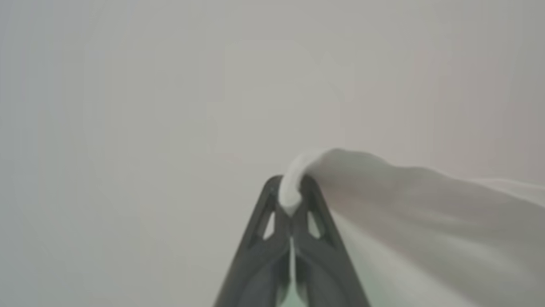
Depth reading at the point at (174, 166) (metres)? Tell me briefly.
About 0.286 meters.
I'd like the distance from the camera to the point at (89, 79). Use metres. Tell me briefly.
The depth is 0.291 meters.
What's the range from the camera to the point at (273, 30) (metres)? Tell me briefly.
Approximately 0.279 meters.
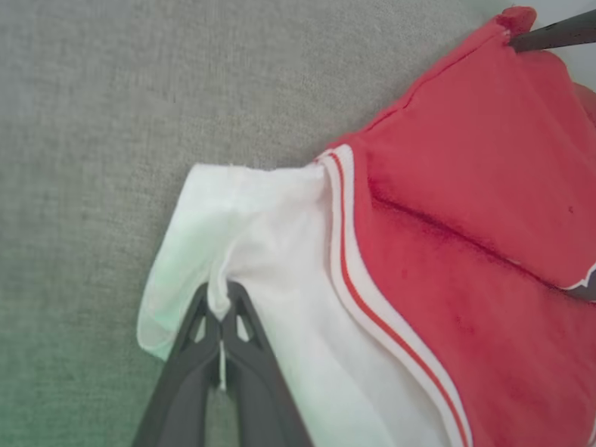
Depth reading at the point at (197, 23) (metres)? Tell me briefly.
About 0.137 meters.
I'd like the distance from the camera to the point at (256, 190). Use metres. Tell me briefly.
The depth is 0.115 meters.
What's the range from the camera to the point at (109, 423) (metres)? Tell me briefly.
Approximately 0.093 meters.
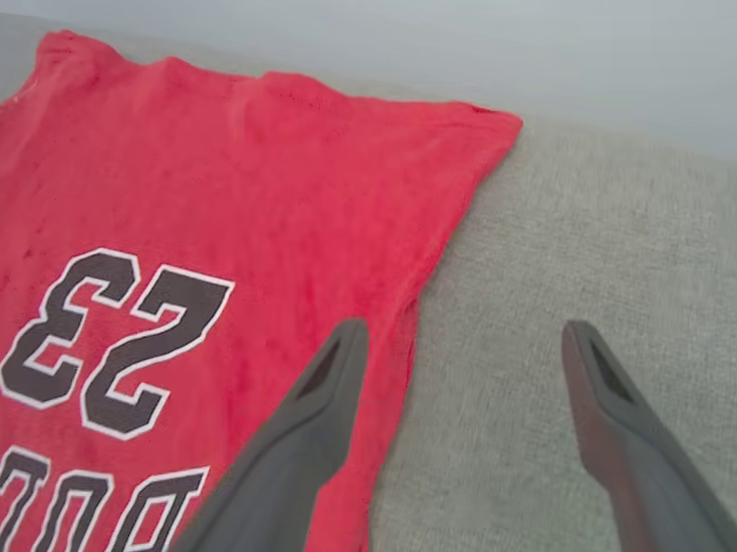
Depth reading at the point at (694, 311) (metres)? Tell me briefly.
About 0.208 meters.
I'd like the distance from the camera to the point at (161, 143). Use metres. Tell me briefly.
The depth is 0.320 meters.
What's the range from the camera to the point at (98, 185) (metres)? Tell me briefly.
Approximately 0.312 meters.
